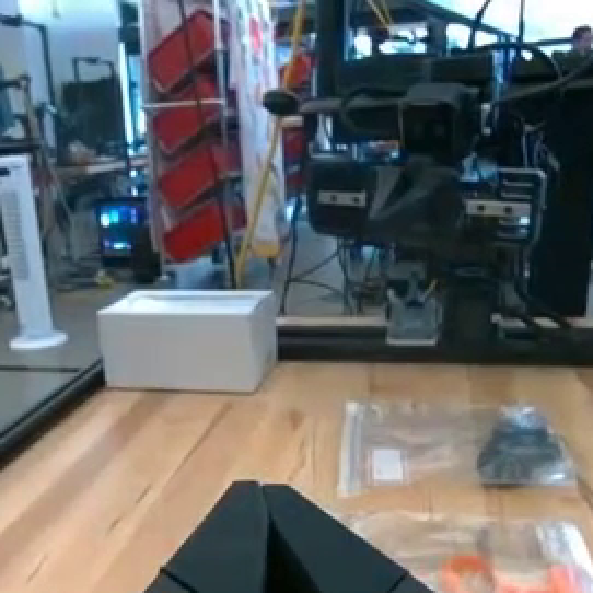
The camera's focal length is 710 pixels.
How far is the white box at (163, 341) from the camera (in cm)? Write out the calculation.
Actual size ≈ 17.0 cm
Opposite edges: (101, 341), (274, 341)
Apparent size = 274 - 101 = 173 px
Depth = focal length × actual size / apparent size = 710 × 17.0 / 173 = 69.8 cm
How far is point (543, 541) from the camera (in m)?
0.383
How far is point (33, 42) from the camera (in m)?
3.855
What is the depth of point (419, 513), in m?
0.419
